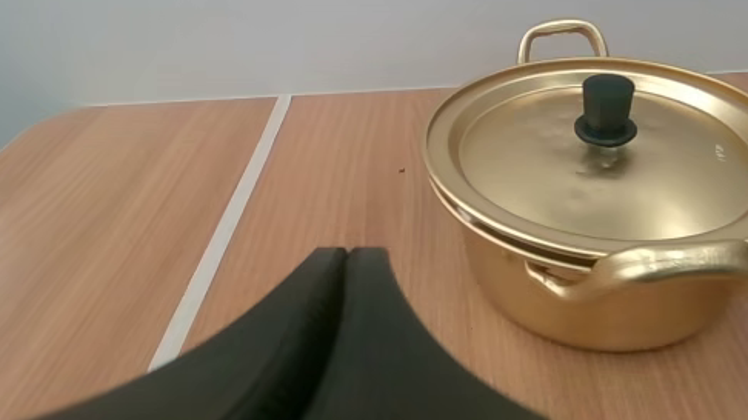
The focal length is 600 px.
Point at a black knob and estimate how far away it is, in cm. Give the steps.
Position in the image: (607, 110)
Endpoints: (605, 74), (605, 146)
Span in the image = 146 − 74 = 72 px
True span ≈ 3.3 cm
Distance = focal length × true span / span in the image = 600 × 3.3 / 72 = 27.5 cm
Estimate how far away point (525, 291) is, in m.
0.250
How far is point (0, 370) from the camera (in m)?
0.279
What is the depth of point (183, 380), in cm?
6.6
